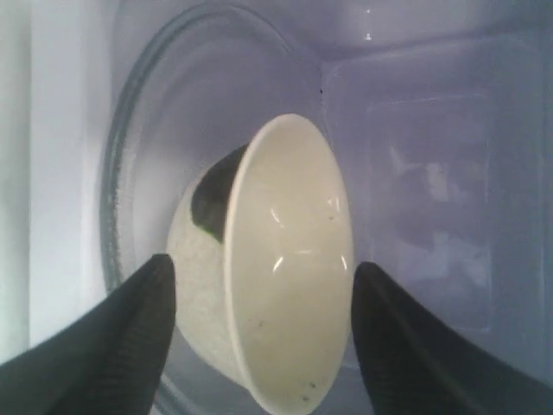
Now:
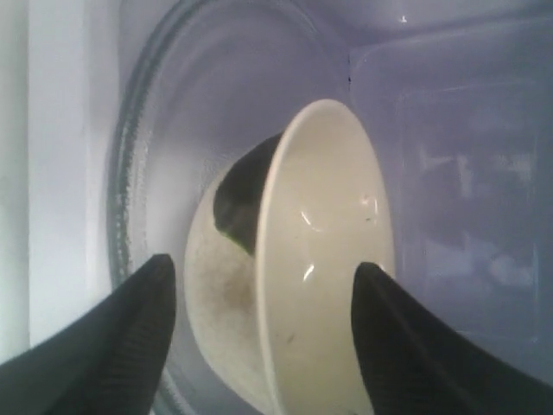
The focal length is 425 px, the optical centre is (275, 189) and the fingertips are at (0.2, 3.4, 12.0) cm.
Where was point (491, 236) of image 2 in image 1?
[456, 237]
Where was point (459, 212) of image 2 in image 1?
[427, 215]
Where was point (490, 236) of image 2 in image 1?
[455, 237]
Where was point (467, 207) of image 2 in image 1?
[434, 211]
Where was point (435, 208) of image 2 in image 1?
[405, 211]
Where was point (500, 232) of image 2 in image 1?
[464, 233]
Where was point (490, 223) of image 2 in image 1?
[455, 225]
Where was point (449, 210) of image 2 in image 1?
[418, 213]
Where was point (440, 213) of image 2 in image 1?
[409, 216]
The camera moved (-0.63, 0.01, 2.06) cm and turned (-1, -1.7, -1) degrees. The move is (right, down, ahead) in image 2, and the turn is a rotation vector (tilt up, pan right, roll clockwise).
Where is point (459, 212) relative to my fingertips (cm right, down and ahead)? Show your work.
Match in image 1: (427, 215)
Lens distortion: small
With the camera's turn undone = (427, 215) rotated by (1, 1.7, 1) degrees = (441, 211)
Parallax in x = 441 − 459 = -18 px
Pixels from centre = 441 − 275 = 166 px
Depth = (focal length × move right − pixels from centre × move ahead) / parallax = (425 × (-0.63) − 166 × 2.06) / (-18) = (-267.75 − 341.96) / (-18) = -609.71 / (-18) = 33.9 cm
Right of the camera ≈ 14.5 cm
Down from the camera ≈ 1.8 cm
Offset = (right, down, depth) − fingertips = (14.5, 1.8, 33.9) − (0.2, 3.4, 12.0) = (14.3, -1.6, 21.9) cm
Between the fingers? no
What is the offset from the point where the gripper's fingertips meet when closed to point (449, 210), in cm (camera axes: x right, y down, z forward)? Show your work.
Match in image 1: (418, 213)
Lens distortion: small
With the camera's turn undone = (418, 213) rotated by (1, 1.7, 1) degrees = (432, 208)
Parallax in x = 432 − 449 = -17 px
Pixels from centre = 432 − 275 = 157 px
Depth = (focal length × move right − pixels from centre × move ahead) / parallax = (425 × (-0.63) − 157 × 2.06) / (-17) = (-267.75 − 323.42) / (-17) = -591.17 / (-17) = 34.8 cm
Right of the camera = (x − centre x) × depth / focal length = (449 − 275) × 34.8 / 425 = 14.2 cm
Down from the camera = (y − centre y) × depth / focal length = (210 − 189) × 34.8 / 425 = 1.7 cm
Offset = (right, down, depth) − fingertips = (14.2, 1.7, 34.8) − (0.2, 3.4, 12.0) = (14.0, -1.7, 22.8) cm
Between the fingers? no
